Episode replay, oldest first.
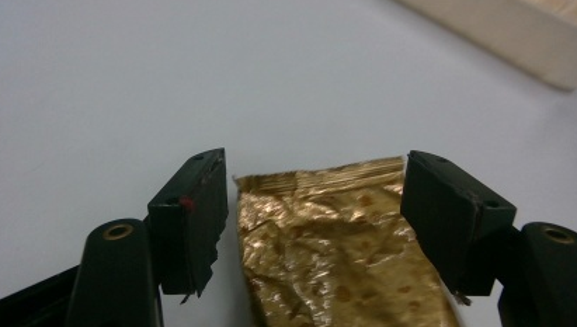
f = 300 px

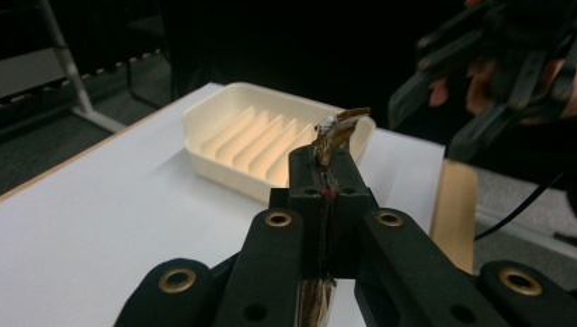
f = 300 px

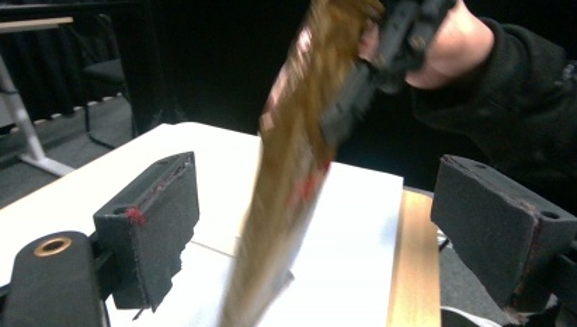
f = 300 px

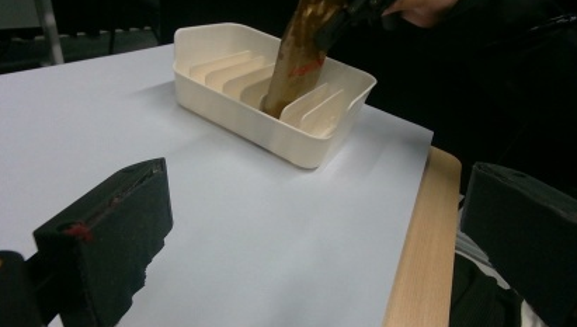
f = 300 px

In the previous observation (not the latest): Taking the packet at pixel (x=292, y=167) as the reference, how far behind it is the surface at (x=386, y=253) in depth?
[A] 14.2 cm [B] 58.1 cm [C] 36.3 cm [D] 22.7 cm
D

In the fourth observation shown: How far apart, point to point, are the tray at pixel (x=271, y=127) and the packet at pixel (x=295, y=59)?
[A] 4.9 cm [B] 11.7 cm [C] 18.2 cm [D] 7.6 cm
D

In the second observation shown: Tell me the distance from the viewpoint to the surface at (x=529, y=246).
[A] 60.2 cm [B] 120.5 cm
B

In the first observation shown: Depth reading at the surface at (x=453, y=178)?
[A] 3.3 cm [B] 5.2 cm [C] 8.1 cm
C

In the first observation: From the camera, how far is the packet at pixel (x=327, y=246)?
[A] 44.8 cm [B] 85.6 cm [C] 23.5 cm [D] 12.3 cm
D

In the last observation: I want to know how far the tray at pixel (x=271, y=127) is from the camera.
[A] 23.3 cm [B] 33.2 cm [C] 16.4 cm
B

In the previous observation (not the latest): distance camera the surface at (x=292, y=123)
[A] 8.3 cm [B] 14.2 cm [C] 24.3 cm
B

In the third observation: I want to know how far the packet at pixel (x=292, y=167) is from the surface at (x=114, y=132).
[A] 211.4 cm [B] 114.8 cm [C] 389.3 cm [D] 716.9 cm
A

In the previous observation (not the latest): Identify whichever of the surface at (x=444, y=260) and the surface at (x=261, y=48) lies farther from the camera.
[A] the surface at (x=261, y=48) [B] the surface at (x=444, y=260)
B

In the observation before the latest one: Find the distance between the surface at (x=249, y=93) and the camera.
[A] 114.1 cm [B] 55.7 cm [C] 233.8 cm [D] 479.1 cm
A

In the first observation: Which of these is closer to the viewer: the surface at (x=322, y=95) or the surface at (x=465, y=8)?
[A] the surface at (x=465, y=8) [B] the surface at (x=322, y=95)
B

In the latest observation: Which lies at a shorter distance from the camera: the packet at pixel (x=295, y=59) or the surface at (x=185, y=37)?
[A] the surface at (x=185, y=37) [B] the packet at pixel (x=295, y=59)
B

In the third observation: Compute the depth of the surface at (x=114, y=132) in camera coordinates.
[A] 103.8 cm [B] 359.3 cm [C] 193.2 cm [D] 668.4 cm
C

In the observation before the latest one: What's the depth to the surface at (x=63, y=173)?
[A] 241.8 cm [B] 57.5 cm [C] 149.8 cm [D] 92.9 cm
C

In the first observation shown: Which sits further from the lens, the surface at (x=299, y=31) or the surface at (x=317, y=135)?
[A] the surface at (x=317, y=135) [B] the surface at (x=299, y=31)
B

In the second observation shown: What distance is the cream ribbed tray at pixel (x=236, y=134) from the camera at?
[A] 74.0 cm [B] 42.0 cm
B

